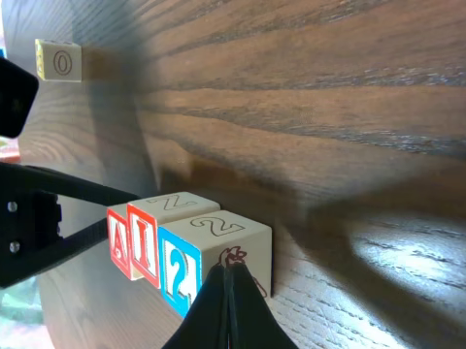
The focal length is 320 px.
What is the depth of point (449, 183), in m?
0.07
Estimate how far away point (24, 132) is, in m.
0.63
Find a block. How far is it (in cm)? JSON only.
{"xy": [206, 240], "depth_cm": 10.0}
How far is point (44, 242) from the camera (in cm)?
18.4
